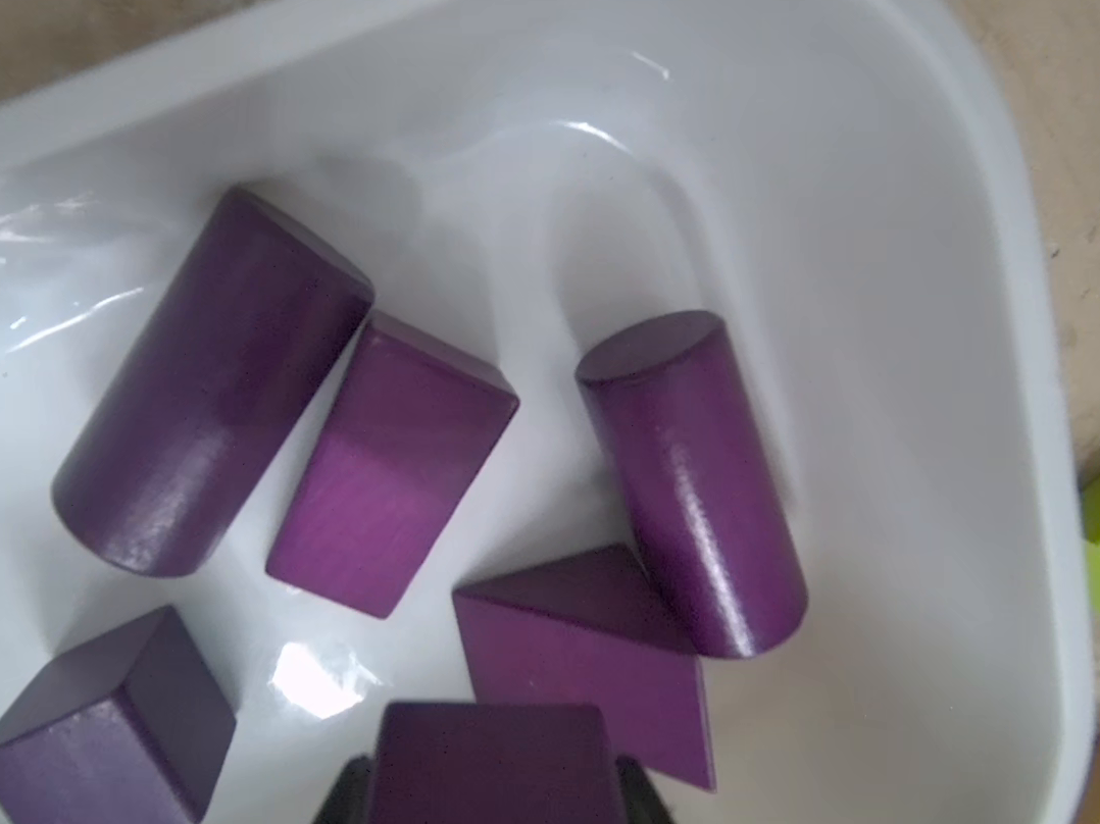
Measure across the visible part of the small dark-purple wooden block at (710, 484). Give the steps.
Real span ≈ 2.7 cm
Edges: (629, 512), (769, 465)
Span in the image = √((769 − 629)² + (512 − 465)²) = 148 px
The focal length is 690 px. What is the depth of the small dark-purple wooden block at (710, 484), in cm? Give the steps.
Depth = focal length × real span ÷ span in the image = 690 × 2.7 ÷ 148 = 12.6 cm
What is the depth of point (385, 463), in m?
0.12
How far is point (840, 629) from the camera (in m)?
0.15
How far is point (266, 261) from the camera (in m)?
0.11
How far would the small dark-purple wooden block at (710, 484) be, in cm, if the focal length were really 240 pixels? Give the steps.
Depth = focal length × real span ÷ span in the image = 240 × 2.7 ÷ 148 = 4.4 cm
